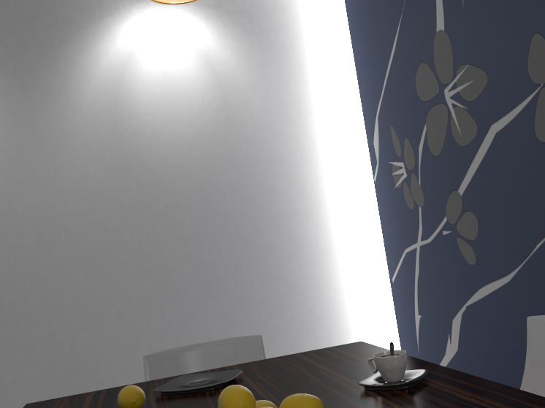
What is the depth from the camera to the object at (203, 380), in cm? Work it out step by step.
Opposite edges: (155, 388), (237, 376)
Actual size across the view ≈ 24.4 cm
Size in the image = √((237 - 155)² + (388 - 376)²) = 83 px
Focal length ≈ 650 px
Distance from the camera = focal length · actual size / size in the image = 650 · 24.4 / 83 = 191.1 cm
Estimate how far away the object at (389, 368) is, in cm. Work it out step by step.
Opposite edges: (367, 362), (406, 362)
Actual size across the view ≈ 9.5 cm
Size in the image = 406 - 367 = 39 px
Distance from the camera = focal length · actual size / size in the image = 650 · 9.5 / 39 = 158.3 cm
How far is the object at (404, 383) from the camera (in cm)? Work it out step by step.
Opposite edges: (358, 382), (424, 378)
Actual size across the view ≈ 15.9 cm
Size in the image = √((424 - 358)² + (382 - 378)²) = 66 px
Distance from the camera = focal length · actual size / size in the image = 650 · 15.9 / 66 = 156.6 cm
